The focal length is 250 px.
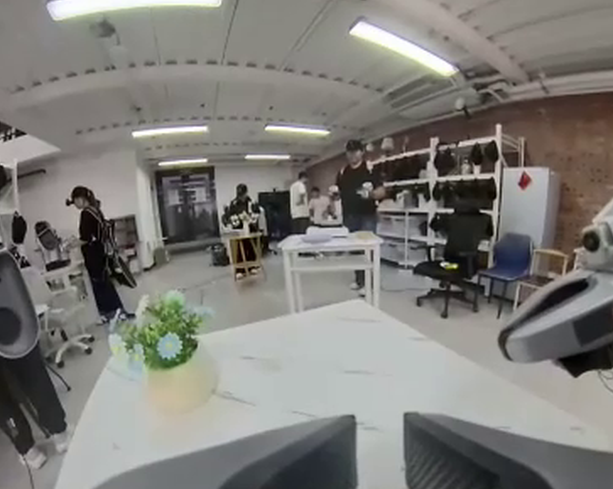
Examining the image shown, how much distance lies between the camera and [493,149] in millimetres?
2283

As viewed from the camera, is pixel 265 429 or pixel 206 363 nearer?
pixel 265 429

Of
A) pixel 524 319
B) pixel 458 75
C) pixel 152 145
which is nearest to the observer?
pixel 524 319

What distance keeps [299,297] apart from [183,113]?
414.2 cm

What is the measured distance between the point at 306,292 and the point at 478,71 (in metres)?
3.655

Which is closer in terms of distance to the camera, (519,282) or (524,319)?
(524,319)

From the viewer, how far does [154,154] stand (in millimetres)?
5851

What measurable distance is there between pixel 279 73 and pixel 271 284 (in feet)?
9.519

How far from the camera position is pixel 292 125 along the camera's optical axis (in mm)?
4572

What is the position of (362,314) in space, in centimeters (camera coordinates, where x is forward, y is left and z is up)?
(64.9, -14.6, -18.7)

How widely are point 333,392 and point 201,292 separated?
142.56 inches

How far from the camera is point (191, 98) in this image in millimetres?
3878

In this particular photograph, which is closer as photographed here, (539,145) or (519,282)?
(519,282)

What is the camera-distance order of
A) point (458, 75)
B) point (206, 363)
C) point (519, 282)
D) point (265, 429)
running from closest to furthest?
1. point (265, 429)
2. point (206, 363)
3. point (519, 282)
4. point (458, 75)

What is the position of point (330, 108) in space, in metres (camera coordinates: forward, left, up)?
(4.568, -0.351, 2.532)

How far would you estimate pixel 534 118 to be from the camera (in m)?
2.248

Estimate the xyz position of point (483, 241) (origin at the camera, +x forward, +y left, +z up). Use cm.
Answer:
(254.9, -207.4, 10.1)

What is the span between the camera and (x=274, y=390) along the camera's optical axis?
1.246ft

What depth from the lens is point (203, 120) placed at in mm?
4881

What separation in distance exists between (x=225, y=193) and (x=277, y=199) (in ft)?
4.251

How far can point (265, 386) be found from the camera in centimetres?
39.1

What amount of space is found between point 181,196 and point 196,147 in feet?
3.912

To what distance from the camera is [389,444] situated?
0.238 meters
